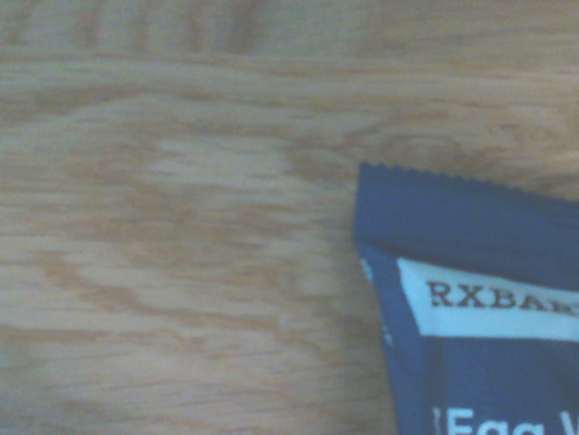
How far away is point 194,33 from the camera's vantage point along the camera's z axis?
0.522ft

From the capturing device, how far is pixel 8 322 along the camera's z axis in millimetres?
156

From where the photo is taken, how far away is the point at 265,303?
0.510 ft

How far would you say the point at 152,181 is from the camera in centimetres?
15.7

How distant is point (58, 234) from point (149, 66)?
0.033 m

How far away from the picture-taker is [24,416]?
15.5cm

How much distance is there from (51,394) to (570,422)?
0.280 feet

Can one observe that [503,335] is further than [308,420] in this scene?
No

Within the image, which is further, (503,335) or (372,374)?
(372,374)

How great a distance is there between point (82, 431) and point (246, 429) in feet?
0.090

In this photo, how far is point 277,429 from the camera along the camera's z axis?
0.505ft

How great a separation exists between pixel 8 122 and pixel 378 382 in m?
0.077

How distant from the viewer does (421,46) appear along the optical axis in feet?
0.519

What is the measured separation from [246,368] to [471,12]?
0.073 m

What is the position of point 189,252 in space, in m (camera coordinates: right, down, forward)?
(-0.017, 0.006, 0.156)

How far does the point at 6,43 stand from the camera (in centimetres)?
16.0

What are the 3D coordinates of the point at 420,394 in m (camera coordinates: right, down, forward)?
(0.020, 0.027, 0.137)

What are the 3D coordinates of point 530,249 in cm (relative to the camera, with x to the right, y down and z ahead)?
(3.8, 0.5, 13.9)

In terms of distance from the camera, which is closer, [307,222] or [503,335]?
[503,335]

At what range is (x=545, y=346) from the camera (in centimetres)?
13.0

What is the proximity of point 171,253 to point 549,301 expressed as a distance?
0.064 meters
